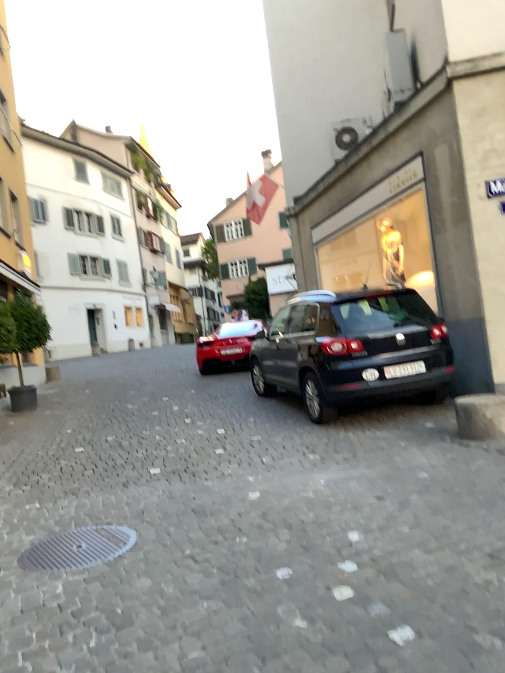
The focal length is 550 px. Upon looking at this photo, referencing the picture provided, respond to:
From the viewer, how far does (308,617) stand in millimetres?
2498

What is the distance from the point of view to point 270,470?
4984 millimetres

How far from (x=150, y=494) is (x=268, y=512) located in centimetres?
114

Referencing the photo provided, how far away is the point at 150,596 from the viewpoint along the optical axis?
281cm

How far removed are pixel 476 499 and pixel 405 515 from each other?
0.63 meters

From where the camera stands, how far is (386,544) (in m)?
3.25

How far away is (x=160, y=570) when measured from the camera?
3.09 meters

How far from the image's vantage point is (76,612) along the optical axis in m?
2.70

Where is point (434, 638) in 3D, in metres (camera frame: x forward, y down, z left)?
(2.29, 1.28, -0.76)

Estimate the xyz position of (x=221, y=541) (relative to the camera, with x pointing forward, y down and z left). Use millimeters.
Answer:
(3434, 1320, 189)

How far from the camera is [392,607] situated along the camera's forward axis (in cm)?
254

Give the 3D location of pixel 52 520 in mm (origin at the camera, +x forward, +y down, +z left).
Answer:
(4113, 1425, 1479)

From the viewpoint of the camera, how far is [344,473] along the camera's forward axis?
480 cm

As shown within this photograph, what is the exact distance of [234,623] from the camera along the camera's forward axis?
250 centimetres
